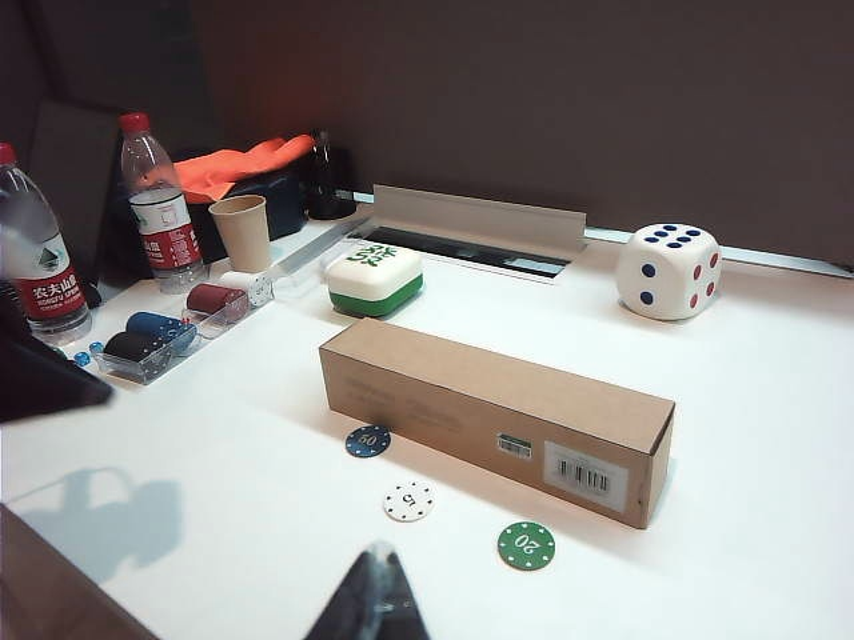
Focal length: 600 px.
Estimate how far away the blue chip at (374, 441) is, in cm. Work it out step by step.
Physical size: about 3.8 cm
Opposite edges: (346, 441), (390, 441)
Size in the image = 390 - 346 = 44 px
Depth = focal length * physical size / size in the image = 600 * 3.8 / 44 = 51.8 cm
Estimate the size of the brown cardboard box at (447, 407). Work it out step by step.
Physical size: about 29.0 cm
Opposite edges: (324, 374), (667, 467)
Size in the image = sqrt((667 - 324)^2 + (467 - 374)^2) = 355 px
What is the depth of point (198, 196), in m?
0.853
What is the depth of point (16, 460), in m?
0.537
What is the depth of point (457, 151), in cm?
90.1
